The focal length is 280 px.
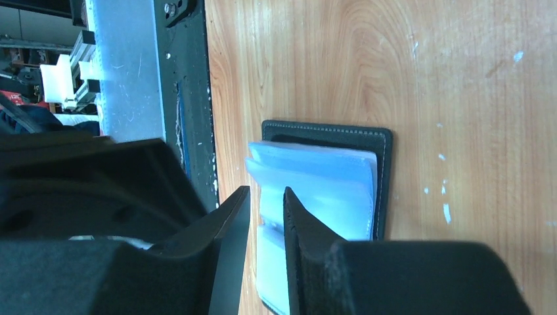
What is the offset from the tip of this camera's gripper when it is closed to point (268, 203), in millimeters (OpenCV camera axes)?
(0, 17, 66)

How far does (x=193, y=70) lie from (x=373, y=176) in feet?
0.765

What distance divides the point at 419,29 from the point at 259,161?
12.4 cm

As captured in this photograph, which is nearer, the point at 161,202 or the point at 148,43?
the point at 161,202

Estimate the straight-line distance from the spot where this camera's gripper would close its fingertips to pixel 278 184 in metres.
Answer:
0.049

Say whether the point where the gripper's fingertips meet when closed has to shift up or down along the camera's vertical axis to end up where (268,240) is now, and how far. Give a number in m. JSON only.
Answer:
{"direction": "down", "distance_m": 0.046}

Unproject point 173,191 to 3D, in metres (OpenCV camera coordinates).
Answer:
(-0.052, 0.018, 0.142)

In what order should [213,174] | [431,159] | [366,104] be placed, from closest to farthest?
[431,159], [366,104], [213,174]

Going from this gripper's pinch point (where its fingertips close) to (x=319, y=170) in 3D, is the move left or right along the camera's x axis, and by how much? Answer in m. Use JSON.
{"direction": "right", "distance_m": 0.032}

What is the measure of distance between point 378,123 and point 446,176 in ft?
0.140

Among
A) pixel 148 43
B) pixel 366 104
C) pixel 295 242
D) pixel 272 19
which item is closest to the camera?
pixel 295 242

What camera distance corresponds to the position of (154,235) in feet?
0.384

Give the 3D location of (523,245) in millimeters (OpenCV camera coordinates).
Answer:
(99, 36, 112)

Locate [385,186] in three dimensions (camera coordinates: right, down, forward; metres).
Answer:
(0.058, 0.016, 0.150)

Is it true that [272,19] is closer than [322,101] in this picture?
No

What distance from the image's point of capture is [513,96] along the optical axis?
10.9 centimetres

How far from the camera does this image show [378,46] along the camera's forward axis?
0.486 feet

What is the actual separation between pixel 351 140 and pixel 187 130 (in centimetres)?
22.4

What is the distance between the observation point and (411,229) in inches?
5.70

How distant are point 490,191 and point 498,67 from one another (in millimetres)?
51

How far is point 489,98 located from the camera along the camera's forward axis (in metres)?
0.115

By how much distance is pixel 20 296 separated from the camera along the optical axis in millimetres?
30

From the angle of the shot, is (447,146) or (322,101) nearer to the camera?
(447,146)

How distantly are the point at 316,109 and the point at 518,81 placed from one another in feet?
0.334

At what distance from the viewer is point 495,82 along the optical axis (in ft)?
0.370

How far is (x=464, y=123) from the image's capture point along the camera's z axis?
0.402 ft

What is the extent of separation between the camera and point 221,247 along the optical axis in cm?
7.7
